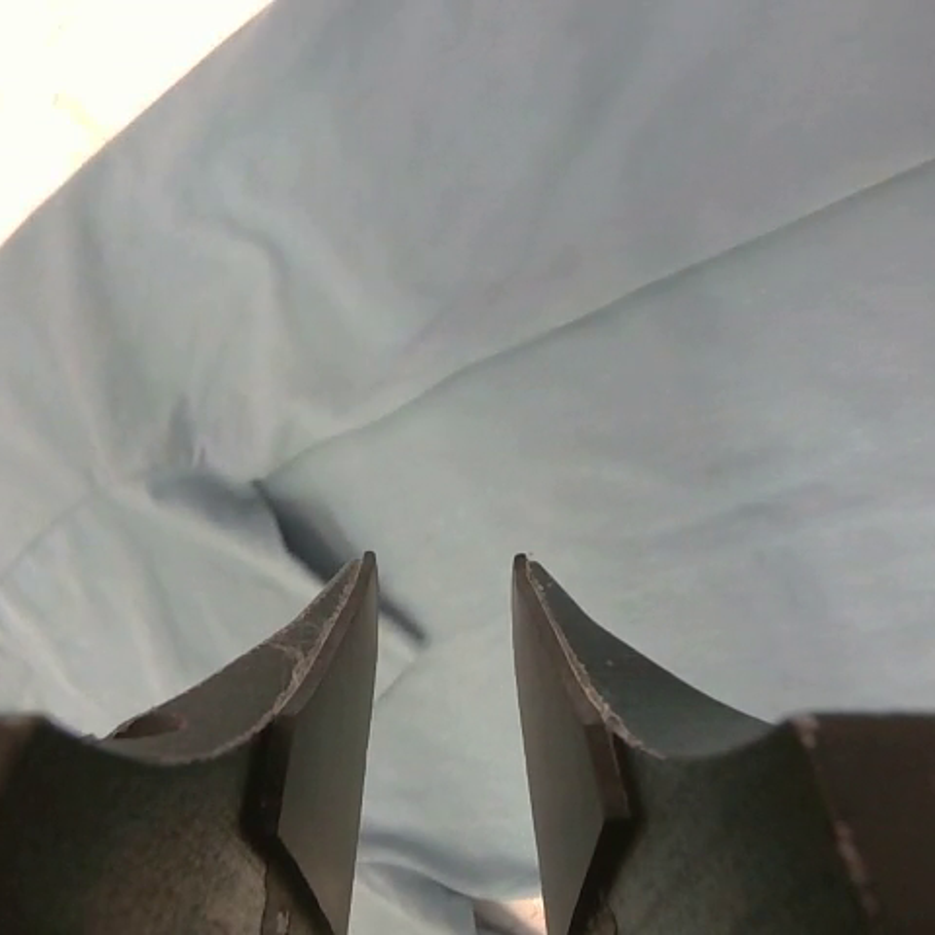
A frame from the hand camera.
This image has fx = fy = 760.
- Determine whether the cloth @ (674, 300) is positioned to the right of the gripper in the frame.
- yep
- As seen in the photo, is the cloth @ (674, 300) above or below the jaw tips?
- above
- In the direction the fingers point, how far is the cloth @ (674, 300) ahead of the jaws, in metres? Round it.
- 0.11 metres
